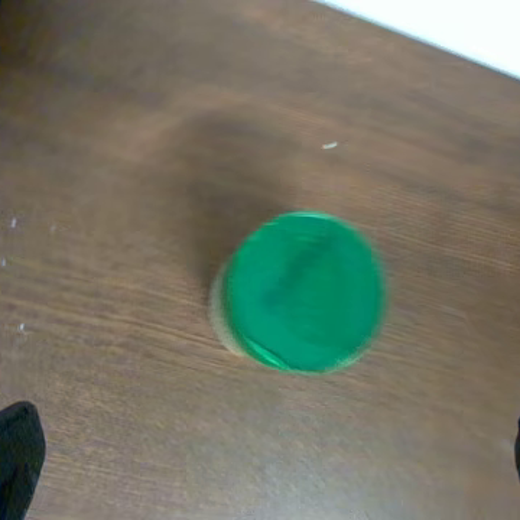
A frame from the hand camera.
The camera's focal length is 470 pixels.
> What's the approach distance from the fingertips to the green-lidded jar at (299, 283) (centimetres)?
about 9.8 centimetres
